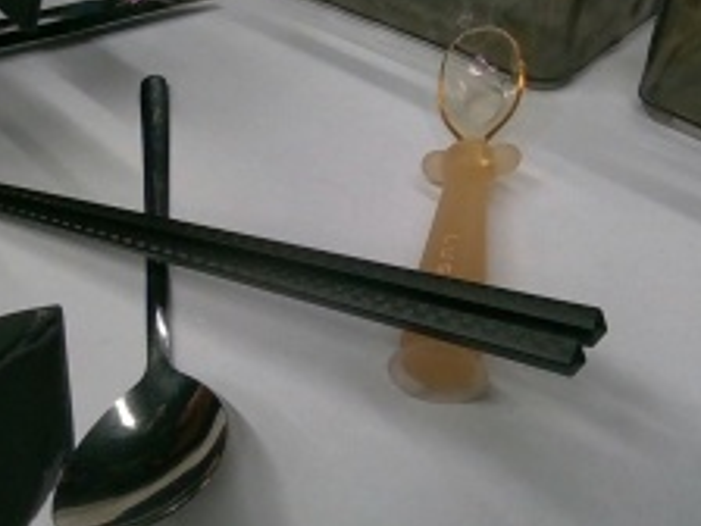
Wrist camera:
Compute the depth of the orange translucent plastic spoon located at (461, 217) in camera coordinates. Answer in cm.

17.1 centimetres

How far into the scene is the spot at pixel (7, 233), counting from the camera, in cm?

20.6 centimetres

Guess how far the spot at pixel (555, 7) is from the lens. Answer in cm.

20.7 centimetres

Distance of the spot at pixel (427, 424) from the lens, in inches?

5.8 inches

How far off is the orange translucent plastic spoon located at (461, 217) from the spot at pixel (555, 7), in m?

0.082 metres

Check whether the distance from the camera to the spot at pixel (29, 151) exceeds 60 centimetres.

Nope

